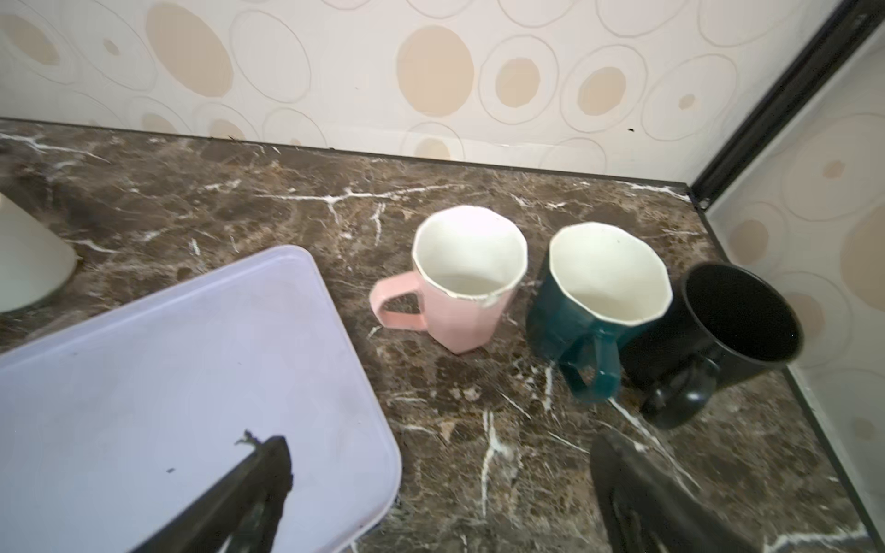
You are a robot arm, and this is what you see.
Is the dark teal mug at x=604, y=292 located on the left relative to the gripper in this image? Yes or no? No
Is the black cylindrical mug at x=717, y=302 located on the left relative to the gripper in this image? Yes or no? No
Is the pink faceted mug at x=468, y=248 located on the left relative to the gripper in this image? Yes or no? No
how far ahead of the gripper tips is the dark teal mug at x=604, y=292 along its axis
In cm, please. Approximately 16.3 cm.
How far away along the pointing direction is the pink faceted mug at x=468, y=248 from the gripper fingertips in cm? About 18.0 cm along the axis.
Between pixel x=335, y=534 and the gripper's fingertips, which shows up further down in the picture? Pixel x=335, y=534 is further down in the picture.
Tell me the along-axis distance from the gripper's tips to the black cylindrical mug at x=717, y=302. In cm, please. Still 15.8 cm.
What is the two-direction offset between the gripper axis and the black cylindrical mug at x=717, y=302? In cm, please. Shift 23.3 cm right and 4.9 cm down.
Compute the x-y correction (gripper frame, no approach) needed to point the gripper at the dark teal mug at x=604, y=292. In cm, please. Go 13.8 cm right and 4.3 cm down.
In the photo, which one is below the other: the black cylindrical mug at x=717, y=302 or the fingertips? The fingertips appear below the black cylindrical mug at x=717, y=302 in the photo.
